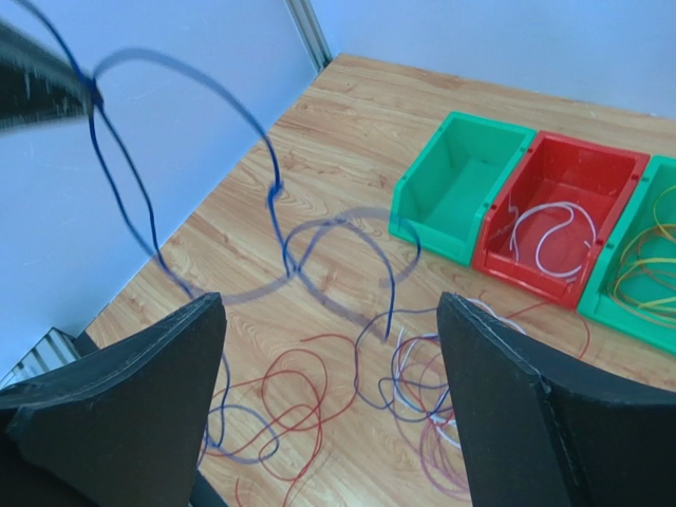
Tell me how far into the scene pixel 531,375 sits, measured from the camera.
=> 81 mm
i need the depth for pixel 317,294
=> 628 mm
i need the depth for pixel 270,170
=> 797 mm
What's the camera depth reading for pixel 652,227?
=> 511 mm
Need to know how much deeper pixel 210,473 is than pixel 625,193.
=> 77 mm
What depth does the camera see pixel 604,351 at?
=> 471 mm
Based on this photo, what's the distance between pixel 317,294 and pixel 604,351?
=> 345 mm
